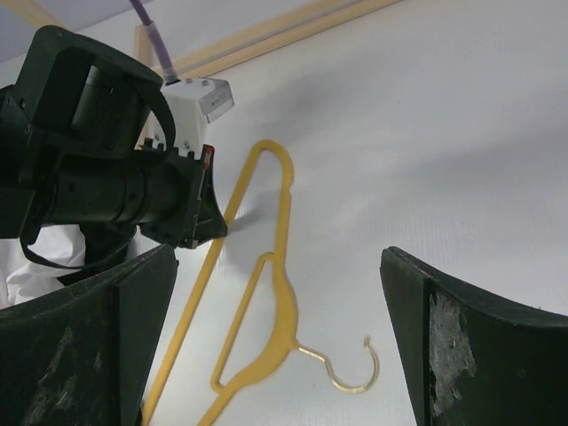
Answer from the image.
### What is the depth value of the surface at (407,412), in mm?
298

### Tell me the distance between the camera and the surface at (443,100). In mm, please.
367

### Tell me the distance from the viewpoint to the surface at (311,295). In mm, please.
357

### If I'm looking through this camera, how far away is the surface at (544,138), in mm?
322

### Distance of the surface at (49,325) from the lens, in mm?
72

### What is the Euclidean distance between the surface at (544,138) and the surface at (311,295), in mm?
267

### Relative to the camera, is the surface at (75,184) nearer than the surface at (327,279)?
yes

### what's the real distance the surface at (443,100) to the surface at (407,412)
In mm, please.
305

